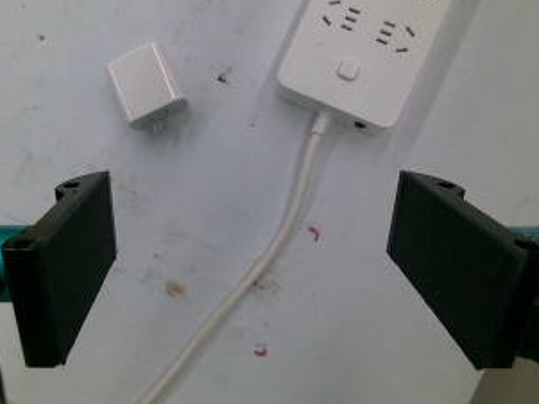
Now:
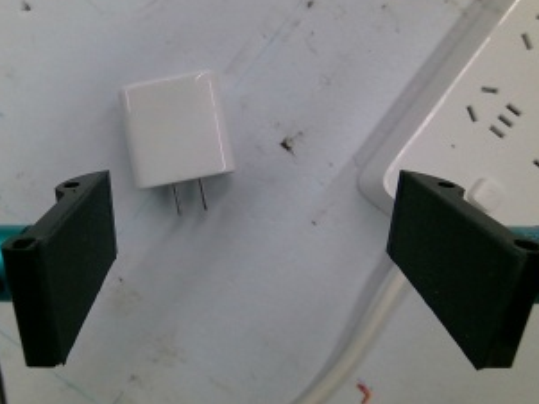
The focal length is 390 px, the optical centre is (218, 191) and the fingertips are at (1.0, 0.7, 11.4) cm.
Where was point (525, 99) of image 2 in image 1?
[360, 1]
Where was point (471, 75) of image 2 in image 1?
out of view
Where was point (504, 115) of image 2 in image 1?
[348, 15]
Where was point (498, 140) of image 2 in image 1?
[348, 32]
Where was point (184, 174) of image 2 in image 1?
[152, 109]
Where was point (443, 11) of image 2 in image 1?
out of view
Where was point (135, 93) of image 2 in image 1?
[114, 66]
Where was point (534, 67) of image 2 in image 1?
out of view
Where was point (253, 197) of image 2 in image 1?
[207, 118]
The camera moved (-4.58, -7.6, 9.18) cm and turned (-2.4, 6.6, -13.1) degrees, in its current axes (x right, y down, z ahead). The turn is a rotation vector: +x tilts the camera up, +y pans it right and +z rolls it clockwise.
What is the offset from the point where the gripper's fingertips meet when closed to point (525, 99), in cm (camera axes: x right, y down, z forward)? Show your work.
Same point in image 1: (360, 1)
Lens distortion: small
Corrected for the turn = (360, 1) rotated by (2.4, -6.6, 13.1) degrees = (353, 20)
Shift in x = 353 - 525 = -172 px
Pixels from centre = 353 - 218 = 135 px
Depth = (focal length * move right - pixels from centre * move ahead) / shift = (390 * (-4.58) - 135 * 9.18) / (-172) = (-1786.2 - 1239.3) / (-172) = -3025.5 / (-172) = 17.6 cm
Right of the camera: about 14.0 cm
Down from the camera: about -4.2 cm
From the fingertips = (right, down, depth) - fingertips = (14.0, -4.2, 17.6) - (1.0, 0.7, 11.4) = (13.0, -4.9, 6.2) cm
Is that point where the fingertips would close? no
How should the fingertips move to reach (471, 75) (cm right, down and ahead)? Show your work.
Same point in image 1: out of view, so can't triangulate
Depth by eye: about 17.6 cm
Right of the camera = (x - centre x) * depth / focal length = (471 - 218) * 17.6 / 390 = 11.4 cm
Down from the camera = (y - centre y) * depth / focal length = (75 - 191) * 17.6 / 390 = -5.2 cm
From the fingertips = (right, down, depth) - fingertips = (11.4, -5.2, 17.6) - (1.0, 0.7, 11.4) = (10.4, -5.9, 6.2) cm
Is that point where the fingertips would close? no
